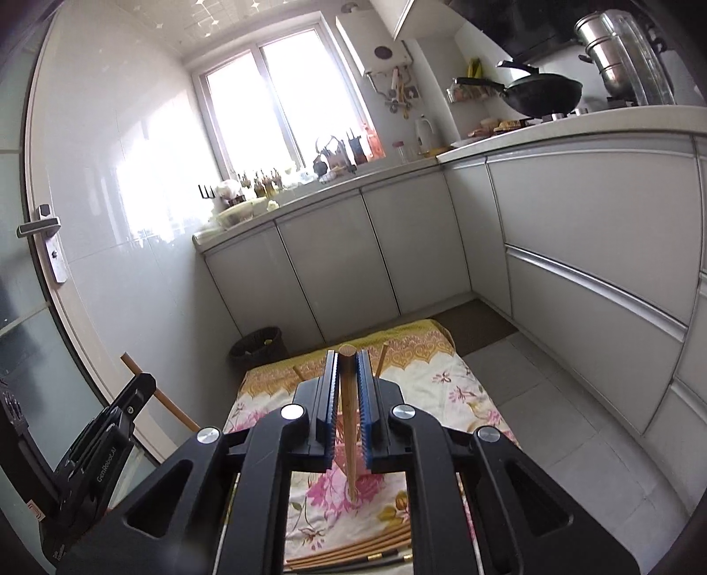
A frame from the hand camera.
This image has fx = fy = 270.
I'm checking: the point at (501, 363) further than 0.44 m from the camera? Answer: yep
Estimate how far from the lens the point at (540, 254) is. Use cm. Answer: about 67.5 cm
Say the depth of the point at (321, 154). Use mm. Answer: about 1631 mm
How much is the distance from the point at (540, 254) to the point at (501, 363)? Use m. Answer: about 0.453 m
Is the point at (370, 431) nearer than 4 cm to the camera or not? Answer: nope
